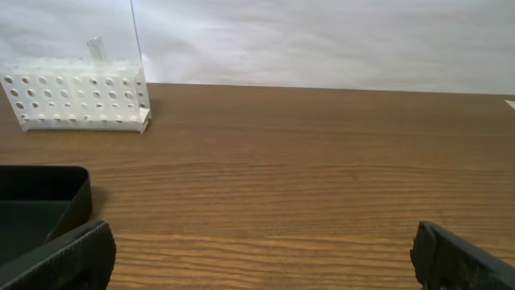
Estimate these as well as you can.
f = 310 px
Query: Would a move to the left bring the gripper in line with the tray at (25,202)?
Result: yep
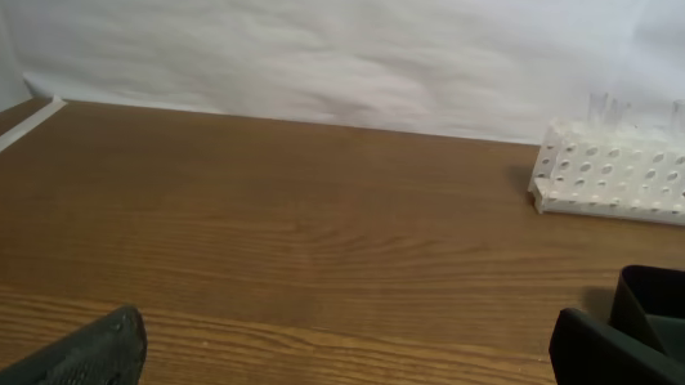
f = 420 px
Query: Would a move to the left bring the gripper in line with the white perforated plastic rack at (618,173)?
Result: nope
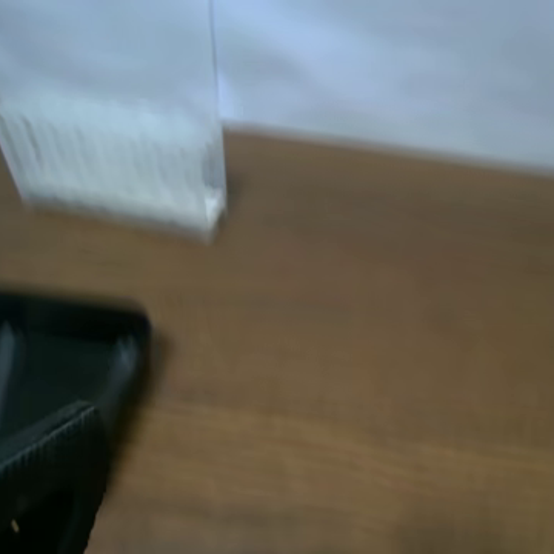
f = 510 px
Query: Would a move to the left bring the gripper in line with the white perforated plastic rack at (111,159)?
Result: yep
